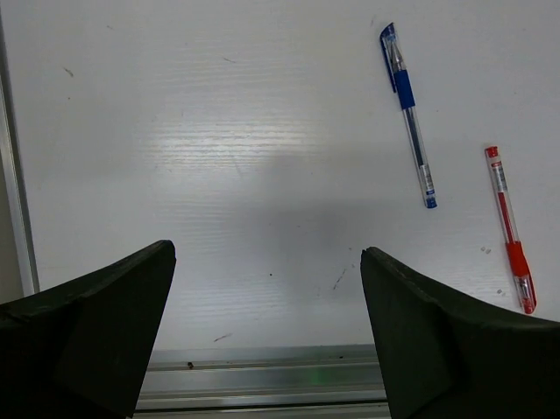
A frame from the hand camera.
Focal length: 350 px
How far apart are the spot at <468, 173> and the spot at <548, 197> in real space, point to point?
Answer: 0.073 metres
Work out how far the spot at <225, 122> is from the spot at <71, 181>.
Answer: 0.138 metres
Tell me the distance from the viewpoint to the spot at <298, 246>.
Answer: 0.292 metres
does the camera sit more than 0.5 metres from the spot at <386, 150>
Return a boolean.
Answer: False
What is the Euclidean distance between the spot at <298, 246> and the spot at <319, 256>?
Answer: 0.020 metres
